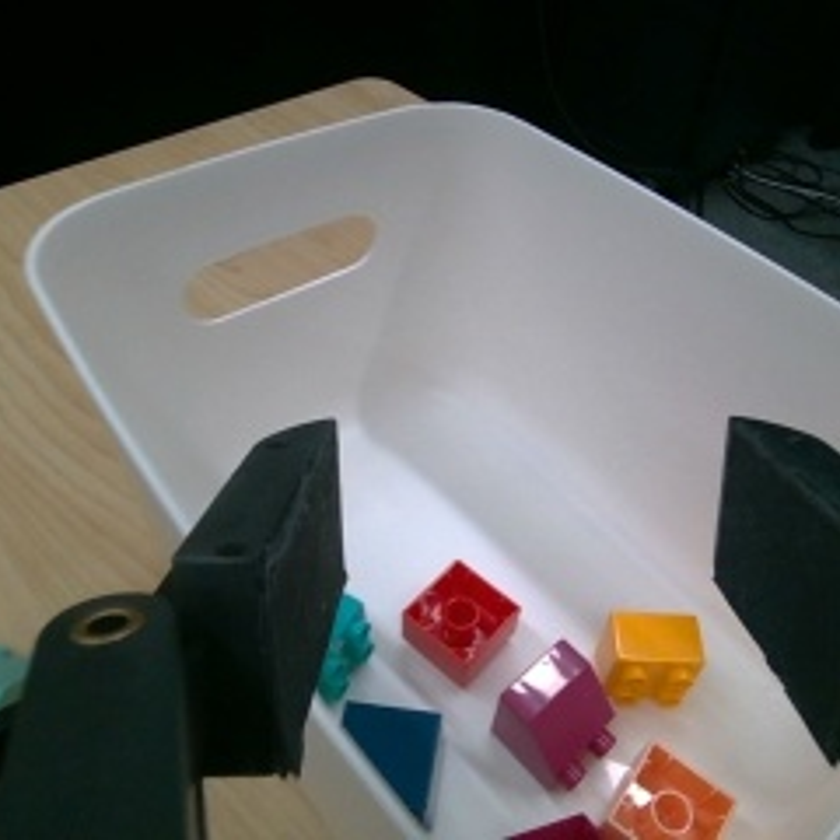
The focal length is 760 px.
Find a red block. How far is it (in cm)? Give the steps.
Position in the image: (460, 617)
Edge pixels: (427, 658), (491, 584)
Apparent size = √((491 − 427)² + (658 − 584)²) = 98 px
Real size ≈ 3.6 cm
Distance = focal length × real size / apparent size = 760 × 3.6 / 98 = 27.9 cm
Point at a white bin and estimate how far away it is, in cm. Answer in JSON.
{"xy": [537, 348], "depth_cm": 32.8}
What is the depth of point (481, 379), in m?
0.367
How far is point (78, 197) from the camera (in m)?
0.488
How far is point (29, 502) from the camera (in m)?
0.329
